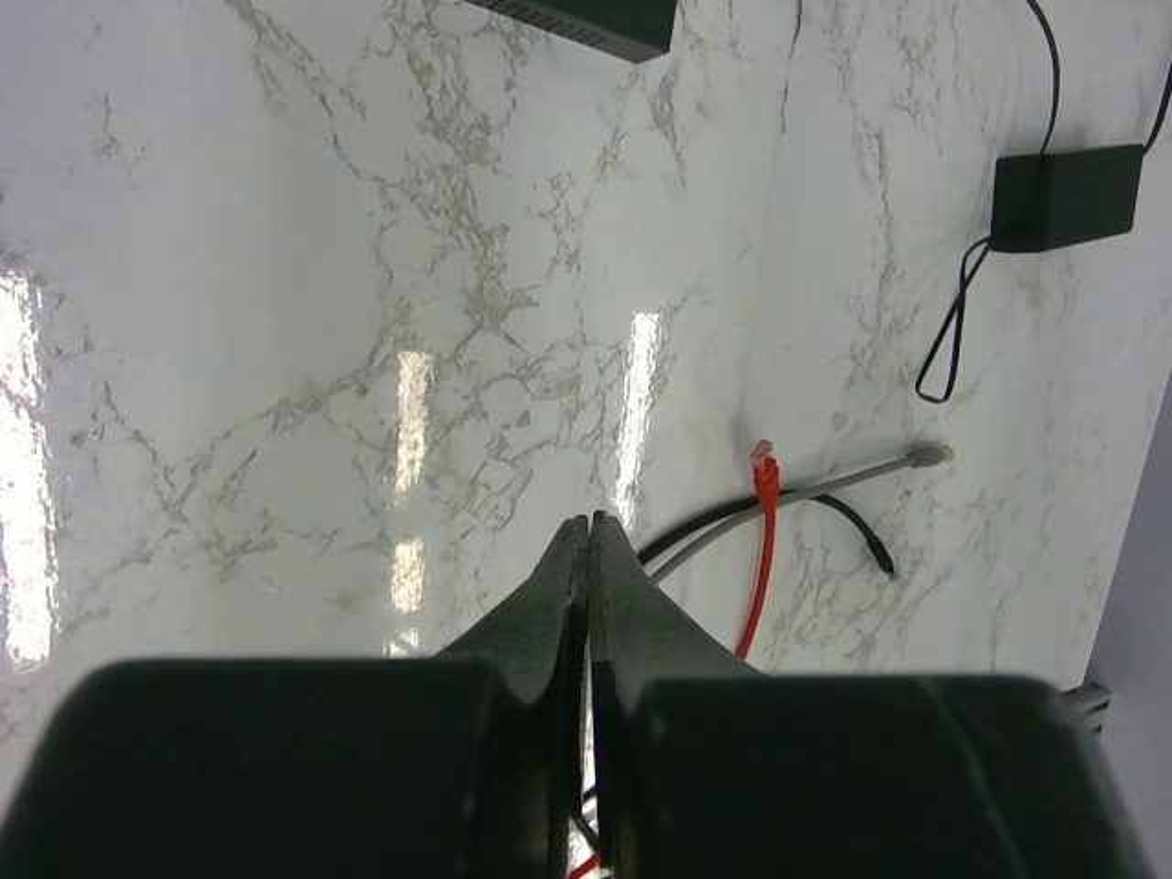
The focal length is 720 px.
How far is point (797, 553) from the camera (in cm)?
44.7
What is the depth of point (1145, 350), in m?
0.617
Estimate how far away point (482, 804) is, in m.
0.036
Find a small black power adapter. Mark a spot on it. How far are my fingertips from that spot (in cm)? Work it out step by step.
Where the fingertips would meet: pixel (588, 532), depth ~ 14.9 cm
Small black power adapter: pixel (1064, 200), depth ~ 43.9 cm
Ahead = object depth - fingertip depth = 43.9 - 14.9 = 29.0 cm
Right of the fingertips ~ 29.1 cm
Down from the fingertips ~ -16.8 cm
Distance = sqrt(ahead**2 + right**2 + down**2) = sqrt(29.0**2 + 29.1**2 + (-16.8)**2) = 44.4 cm
